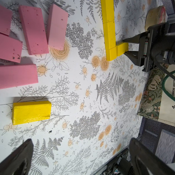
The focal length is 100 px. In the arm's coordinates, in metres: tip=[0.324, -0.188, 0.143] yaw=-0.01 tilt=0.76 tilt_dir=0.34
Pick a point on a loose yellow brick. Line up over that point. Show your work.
Loose yellow brick: at (31, 112)
Where the gripper would land: (39, 106)
Offset right in the image ≈ -0.013 m
Offset up in the image ≈ -0.006 m
Image right, in the arm's axes = (cos(yaw), sin(yaw)) = (cos(-0.01), sin(-0.01)) = (1.000, -0.010)
Image up, in the arm's axes = (-sin(yaw), cos(yaw)) = (0.010, 1.000)
Move = offset right · image right + offset up · image up = -0.013 · (1.000, -0.010) + (-0.006) · (0.010, 1.000) = (-0.013, -0.006) m
Target = tip + move = (0.324, -0.188) + (-0.013, -0.006) = (0.311, -0.194) m
Length of the move = √((-0.013)² + (-0.006)²) = 0.014 m
Lined up to begin with (within 0.02 m)? 0.014 < 0.02, so yes
